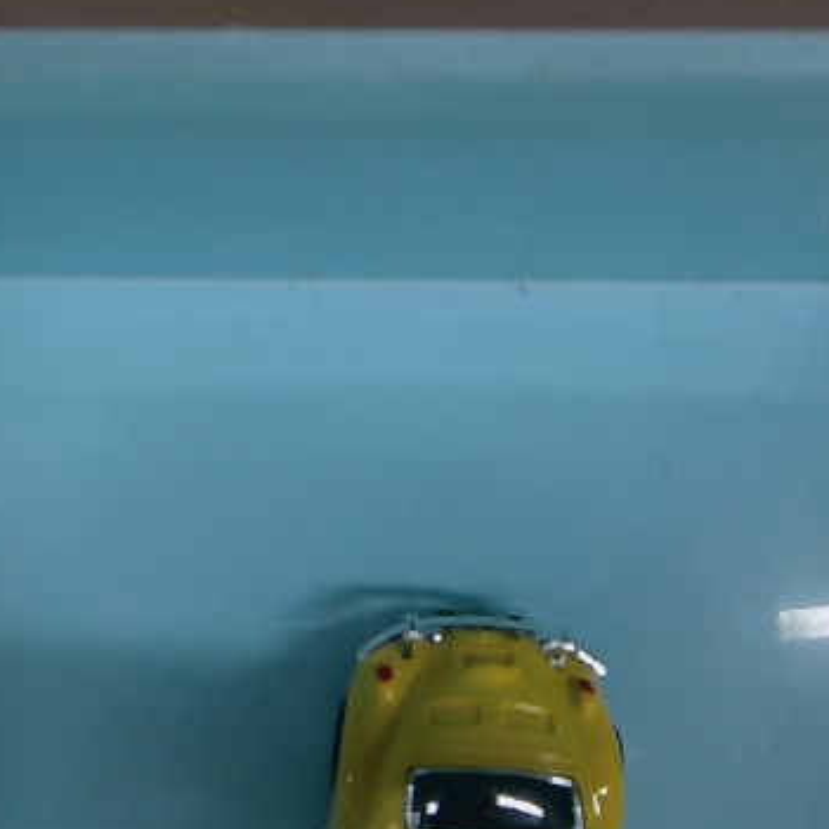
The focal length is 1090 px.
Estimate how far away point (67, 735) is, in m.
0.197
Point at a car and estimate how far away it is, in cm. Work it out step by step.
Position in the image: (480, 754)
Edges: (334, 773), (622, 773)
Apparent size = 622 - 334 = 288 px
True size ≈ 4.4 cm
Depth = focal length · true size / apparent size = 1090 · 4.4 / 288 = 16.7 cm
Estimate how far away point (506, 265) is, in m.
0.188
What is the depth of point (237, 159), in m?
0.132
